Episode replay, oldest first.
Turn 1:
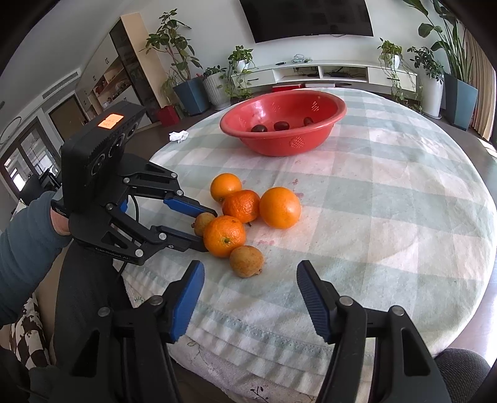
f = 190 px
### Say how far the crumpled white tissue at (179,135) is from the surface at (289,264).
40.2 cm.

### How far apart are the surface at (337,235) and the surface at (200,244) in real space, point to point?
12.9 cm.

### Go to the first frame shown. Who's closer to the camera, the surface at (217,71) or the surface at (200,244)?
The surface at (200,244).

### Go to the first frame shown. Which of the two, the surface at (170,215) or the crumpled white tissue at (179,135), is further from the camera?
The crumpled white tissue at (179,135).

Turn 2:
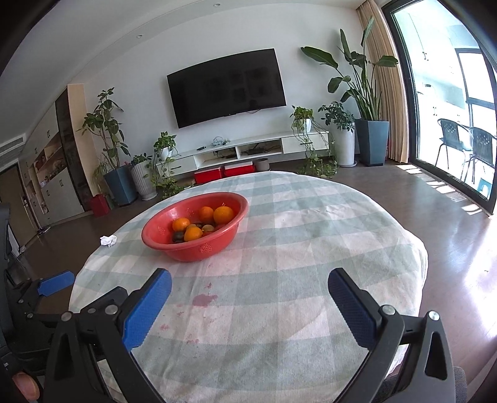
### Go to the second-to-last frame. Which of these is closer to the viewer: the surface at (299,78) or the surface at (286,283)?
The surface at (286,283).

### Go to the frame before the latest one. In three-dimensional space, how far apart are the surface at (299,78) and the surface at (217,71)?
99.2 cm.

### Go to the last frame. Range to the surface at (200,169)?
225.6 cm.

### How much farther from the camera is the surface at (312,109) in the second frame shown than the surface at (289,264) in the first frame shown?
179.9 cm.

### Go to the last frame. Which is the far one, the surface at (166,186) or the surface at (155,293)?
The surface at (166,186).

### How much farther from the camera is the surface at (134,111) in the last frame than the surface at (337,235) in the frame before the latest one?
185.4 cm.

